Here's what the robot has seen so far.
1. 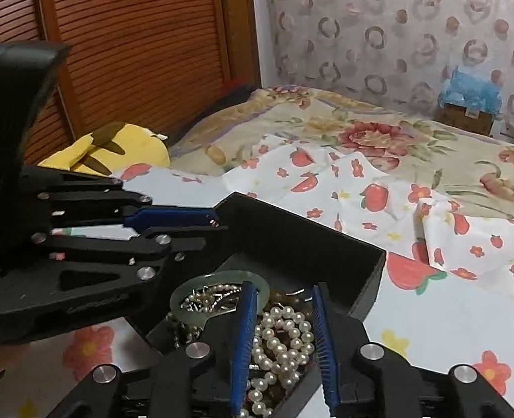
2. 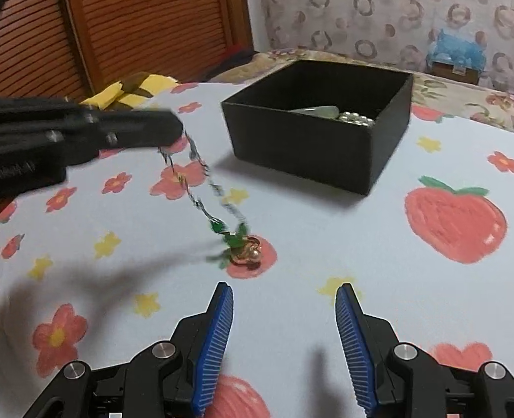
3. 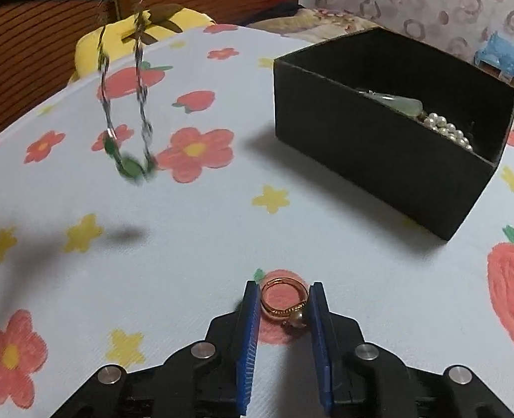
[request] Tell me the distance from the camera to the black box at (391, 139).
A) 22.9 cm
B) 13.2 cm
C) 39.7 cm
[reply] B
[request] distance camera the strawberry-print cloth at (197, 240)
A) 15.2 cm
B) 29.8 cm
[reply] A
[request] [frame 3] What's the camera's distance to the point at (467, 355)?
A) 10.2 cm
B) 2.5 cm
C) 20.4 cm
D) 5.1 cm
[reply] A
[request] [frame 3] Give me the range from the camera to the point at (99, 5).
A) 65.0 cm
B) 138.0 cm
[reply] A
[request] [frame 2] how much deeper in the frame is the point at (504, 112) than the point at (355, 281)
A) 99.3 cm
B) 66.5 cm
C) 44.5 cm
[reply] B
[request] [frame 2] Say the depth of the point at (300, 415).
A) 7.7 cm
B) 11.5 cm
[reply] B
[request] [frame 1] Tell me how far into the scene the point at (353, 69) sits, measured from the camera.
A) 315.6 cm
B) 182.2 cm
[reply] B
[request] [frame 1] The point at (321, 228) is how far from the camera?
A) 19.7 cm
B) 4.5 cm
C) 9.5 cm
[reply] A
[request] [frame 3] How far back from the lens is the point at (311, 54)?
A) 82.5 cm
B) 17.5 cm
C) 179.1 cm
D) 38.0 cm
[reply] B
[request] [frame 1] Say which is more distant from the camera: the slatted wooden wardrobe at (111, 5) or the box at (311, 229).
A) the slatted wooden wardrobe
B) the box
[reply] A
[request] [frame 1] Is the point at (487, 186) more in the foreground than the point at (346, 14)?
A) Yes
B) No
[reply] A
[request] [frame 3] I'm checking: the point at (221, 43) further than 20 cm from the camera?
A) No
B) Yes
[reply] B
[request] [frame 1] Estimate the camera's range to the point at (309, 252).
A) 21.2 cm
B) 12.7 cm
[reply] A
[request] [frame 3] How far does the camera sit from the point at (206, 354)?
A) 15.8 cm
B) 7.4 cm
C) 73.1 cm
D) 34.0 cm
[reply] B
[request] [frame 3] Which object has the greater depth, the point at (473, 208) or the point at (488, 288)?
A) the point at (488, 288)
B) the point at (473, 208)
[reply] B
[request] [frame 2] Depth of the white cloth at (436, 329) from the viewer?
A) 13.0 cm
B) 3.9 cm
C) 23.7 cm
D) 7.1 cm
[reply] A
